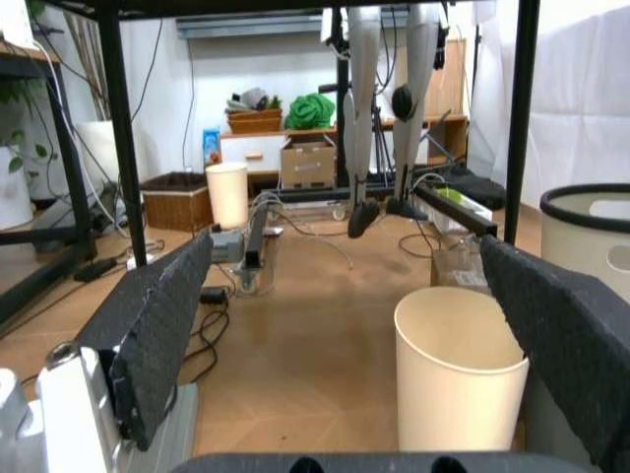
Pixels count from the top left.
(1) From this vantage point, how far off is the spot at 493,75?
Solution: approximately 2.01 meters
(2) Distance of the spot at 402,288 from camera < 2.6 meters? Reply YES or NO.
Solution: YES
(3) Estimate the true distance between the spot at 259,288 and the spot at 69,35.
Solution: approximately 2.26 meters
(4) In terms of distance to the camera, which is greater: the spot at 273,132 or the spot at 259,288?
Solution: the spot at 273,132
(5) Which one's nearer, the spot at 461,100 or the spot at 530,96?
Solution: the spot at 530,96
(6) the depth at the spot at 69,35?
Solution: approximately 2.31 meters
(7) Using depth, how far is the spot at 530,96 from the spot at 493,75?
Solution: approximately 1.32 meters
